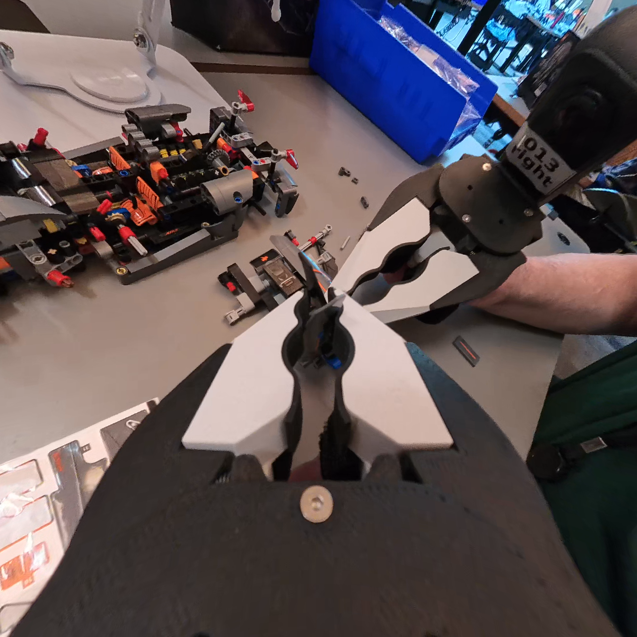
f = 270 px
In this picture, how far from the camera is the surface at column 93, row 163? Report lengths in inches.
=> Around 8.4 in.
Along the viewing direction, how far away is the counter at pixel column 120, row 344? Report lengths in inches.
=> Looks like 6.9 in.
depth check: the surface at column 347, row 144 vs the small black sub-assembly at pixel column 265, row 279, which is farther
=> It's the surface at column 347, row 144.
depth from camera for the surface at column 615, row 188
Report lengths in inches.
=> 54.4 in from the camera.
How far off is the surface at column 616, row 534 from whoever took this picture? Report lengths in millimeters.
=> The surface at column 616, row 534 sits about 182 mm away.
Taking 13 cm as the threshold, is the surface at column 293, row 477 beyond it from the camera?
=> yes
